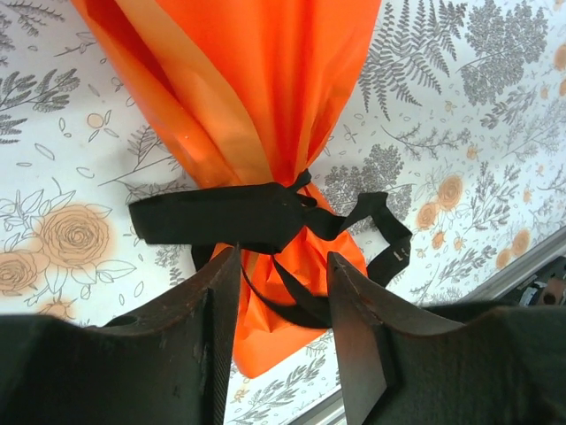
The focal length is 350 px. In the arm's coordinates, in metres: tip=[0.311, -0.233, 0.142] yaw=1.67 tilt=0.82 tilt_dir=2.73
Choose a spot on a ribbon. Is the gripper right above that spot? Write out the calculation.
Ribbon: at (220, 216)
Where the gripper would land: (229, 225)
Error right in the image: about -0.004 m
Error up in the image: about 0.005 m
Image right, in the arm's axes = (cos(yaw), sin(yaw)) = (cos(1.67), sin(1.67)) = (-0.099, 0.995)
Image up, in the arm's axes = (-sin(yaw), cos(yaw)) = (-0.995, -0.099)
Move = error right * image right + error up * image up = -0.004 * (-0.099, 0.995) + 0.005 * (-0.995, -0.099) = (-0.005, -0.004) m
New position = tip + move = (0.311, -0.233) + (-0.005, -0.004) = (0.306, -0.237) m
Distance to move = sqrt((-0.005)^2 + (-0.004)^2) = 0.006 m
Lined up (within 0.02 m)? 0.006 < 0.02, so yes
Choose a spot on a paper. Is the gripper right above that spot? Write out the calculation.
Paper: at (264, 80)
Where the gripper would land: (229, 225)
Error right in the image: about 0.027 m
Error up in the image: about 0.089 m
Image right, in the arm's axes = (cos(yaw), sin(yaw)) = (cos(1.67), sin(1.67)) = (-0.099, 0.995)
Image up, in the arm's axes = (-sin(yaw), cos(yaw)) = (-0.995, -0.099)
Move = error right * image right + error up * image up = 0.027 * (-0.099, 0.995) + 0.089 * (-0.995, -0.099) = (-0.091, 0.018) m
New position = tip + move = (0.311, -0.233) + (-0.091, 0.018) = (0.220, -0.215) m
Distance to move = sqrt((-0.091)^2 + 0.018^2) = 0.093 m
Lined up (within 0.02 m)? 0.093 >= 0.02, so no
